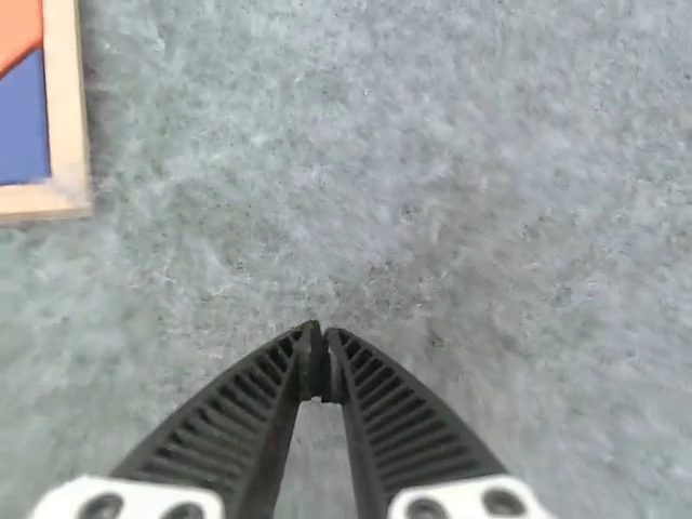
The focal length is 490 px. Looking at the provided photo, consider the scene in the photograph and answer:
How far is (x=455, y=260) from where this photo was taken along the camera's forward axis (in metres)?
0.20

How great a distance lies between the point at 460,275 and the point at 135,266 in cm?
12.3

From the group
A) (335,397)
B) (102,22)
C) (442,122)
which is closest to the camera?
(335,397)

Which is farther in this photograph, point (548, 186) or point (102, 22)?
point (548, 186)

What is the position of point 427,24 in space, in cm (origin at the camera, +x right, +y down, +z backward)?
(3.3, -10.8, -22.5)

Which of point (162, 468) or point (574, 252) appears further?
point (574, 252)

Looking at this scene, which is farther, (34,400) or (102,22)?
(102,22)

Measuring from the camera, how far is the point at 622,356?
0.701 feet

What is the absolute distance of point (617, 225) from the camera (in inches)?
9.03

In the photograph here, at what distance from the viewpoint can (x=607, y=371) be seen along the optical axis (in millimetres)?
210

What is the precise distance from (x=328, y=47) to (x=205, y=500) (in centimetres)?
18.5

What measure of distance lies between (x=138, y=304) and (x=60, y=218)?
3.9cm

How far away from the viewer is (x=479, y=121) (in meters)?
0.22

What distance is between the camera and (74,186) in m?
0.17

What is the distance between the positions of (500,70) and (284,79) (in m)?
0.10

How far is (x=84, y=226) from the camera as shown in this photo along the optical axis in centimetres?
16.6

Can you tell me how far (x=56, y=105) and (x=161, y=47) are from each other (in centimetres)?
4.4

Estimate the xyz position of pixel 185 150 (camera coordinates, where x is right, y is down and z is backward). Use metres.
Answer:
(-0.063, -0.040, -0.181)

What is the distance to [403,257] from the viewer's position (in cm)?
19.5

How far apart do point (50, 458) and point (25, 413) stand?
0.02m

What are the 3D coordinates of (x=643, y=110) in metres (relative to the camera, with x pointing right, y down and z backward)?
(0.147, -0.076, -0.251)

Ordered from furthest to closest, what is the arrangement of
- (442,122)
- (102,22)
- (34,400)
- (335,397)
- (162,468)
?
1. (442,122)
2. (102,22)
3. (34,400)
4. (335,397)
5. (162,468)

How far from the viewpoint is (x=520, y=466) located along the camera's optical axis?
0.621 feet
